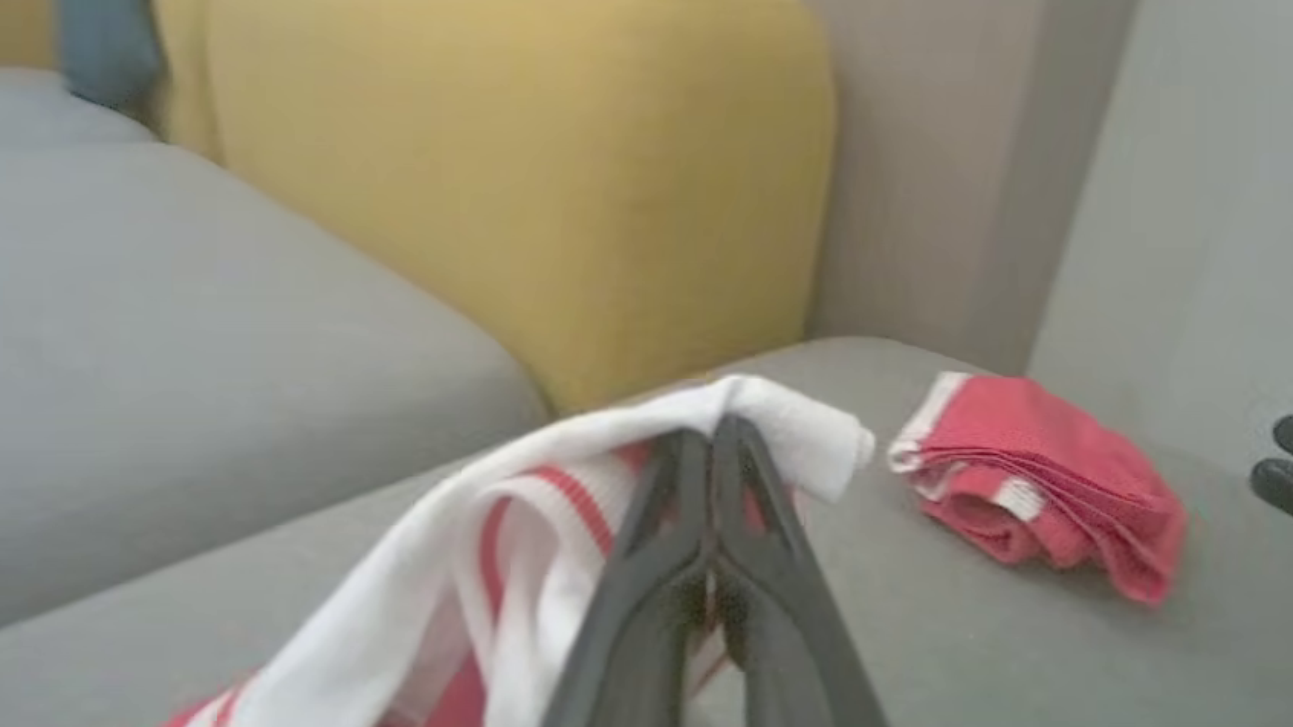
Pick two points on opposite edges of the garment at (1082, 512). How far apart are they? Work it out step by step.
Real span ≈ 16.6 cm
Opposite edges: (920, 406), (1174, 573)
Span in the image = sqrt((1174 - 920)^2 + (573 - 406)^2) = 304 px
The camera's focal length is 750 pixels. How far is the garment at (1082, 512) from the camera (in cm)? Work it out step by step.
Distance = focal length * real span / span in the image = 750 * 16.6 / 304 = 41.0 cm
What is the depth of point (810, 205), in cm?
77.7
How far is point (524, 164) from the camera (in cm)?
67.8
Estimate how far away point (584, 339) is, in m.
0.69
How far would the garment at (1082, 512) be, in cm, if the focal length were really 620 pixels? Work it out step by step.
Distance = focal length * real span / span in the image = 620 * 16.6 / 304 = 33.9 cm
